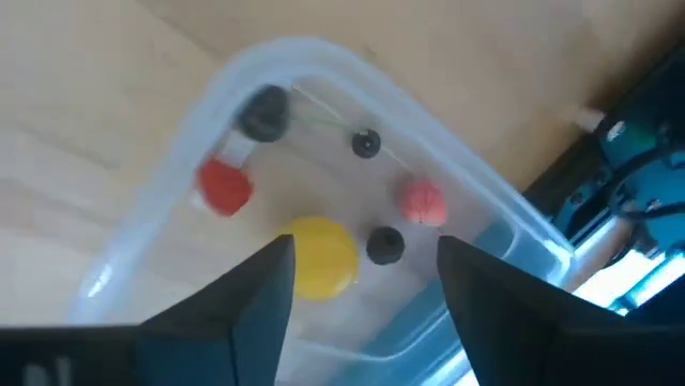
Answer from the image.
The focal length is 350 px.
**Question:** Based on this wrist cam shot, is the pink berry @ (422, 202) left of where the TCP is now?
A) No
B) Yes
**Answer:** A

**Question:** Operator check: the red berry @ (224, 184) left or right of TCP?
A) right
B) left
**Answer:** B

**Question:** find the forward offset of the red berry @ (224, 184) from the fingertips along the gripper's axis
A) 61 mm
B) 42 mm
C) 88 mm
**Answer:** A

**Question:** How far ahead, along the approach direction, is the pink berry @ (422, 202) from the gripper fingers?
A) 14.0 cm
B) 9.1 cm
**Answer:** B

